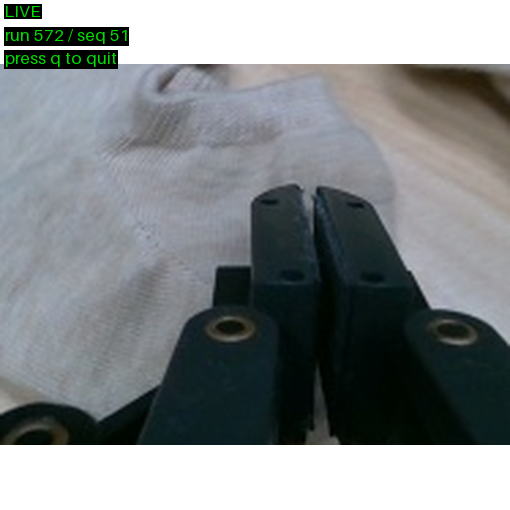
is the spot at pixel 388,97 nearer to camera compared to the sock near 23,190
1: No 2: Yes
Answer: 1
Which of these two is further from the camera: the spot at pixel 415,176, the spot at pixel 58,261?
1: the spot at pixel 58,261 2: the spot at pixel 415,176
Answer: 2
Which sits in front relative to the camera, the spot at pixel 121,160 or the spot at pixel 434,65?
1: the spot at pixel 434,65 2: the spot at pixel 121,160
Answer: 2
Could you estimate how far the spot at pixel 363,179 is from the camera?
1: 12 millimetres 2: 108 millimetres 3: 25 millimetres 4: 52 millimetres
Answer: 2
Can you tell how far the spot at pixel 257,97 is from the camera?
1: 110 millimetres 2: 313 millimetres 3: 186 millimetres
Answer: 1
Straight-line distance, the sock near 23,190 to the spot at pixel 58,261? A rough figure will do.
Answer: 15 millimetres
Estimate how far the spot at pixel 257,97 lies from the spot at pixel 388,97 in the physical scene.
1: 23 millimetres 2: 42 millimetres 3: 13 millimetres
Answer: 2
